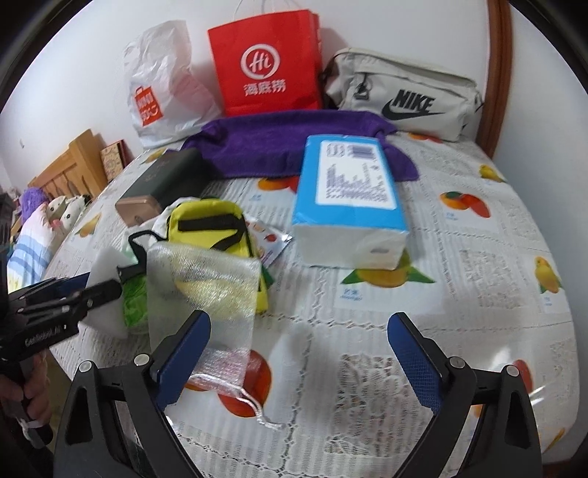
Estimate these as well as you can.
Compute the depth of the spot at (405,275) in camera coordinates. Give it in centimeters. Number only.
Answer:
18.9
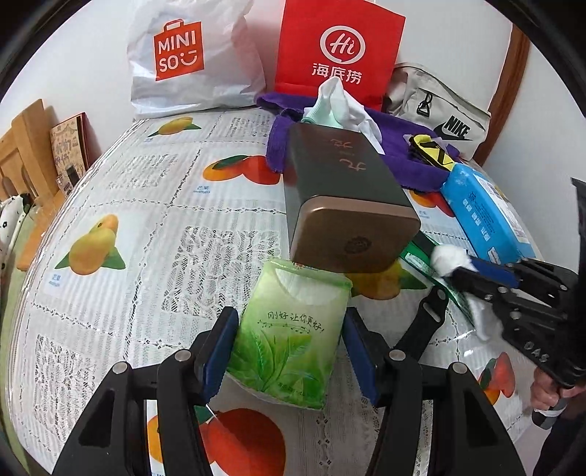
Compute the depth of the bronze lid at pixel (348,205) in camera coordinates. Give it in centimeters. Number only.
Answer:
11.8
